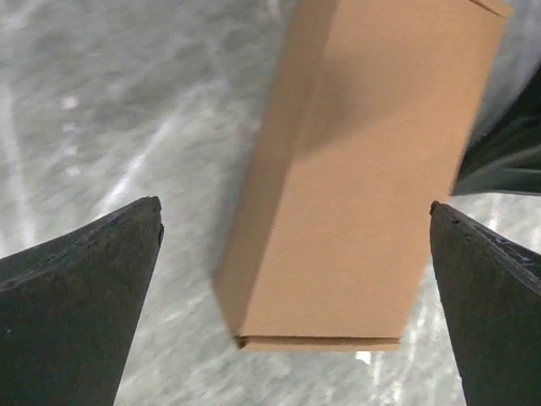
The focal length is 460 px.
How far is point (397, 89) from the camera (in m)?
0.205
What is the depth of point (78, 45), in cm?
19.1
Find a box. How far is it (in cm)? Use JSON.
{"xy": [397, 25], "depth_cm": 19.7}
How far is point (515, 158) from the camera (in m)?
0.251
